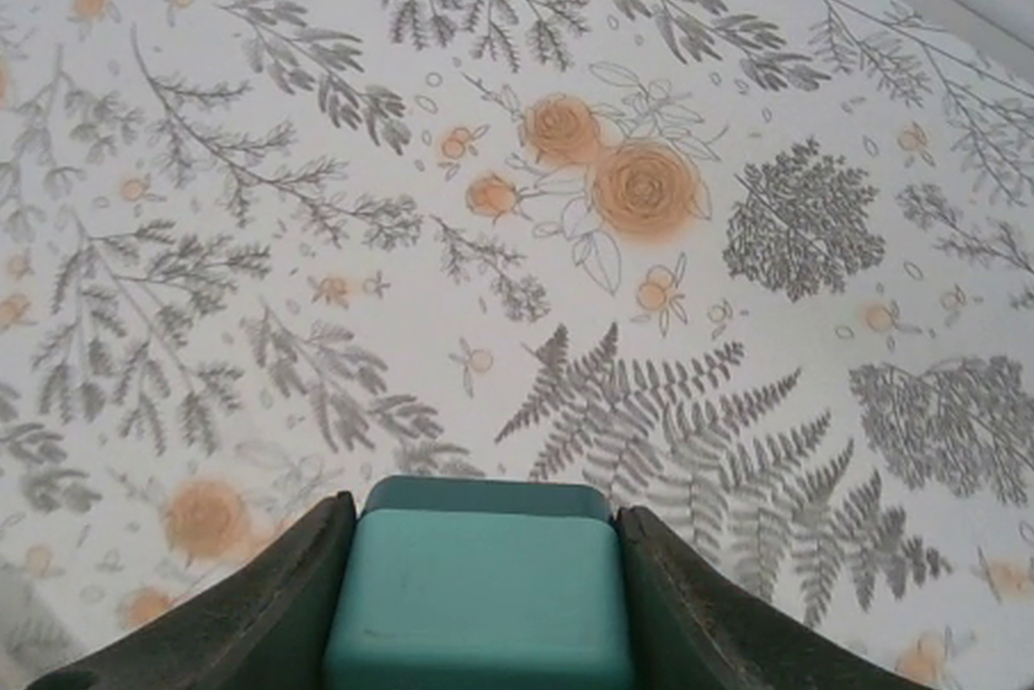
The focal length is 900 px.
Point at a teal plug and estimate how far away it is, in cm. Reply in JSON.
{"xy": [480, 679], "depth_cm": 11.1}
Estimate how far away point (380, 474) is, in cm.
32.5
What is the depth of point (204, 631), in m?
0.090
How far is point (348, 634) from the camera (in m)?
0.114
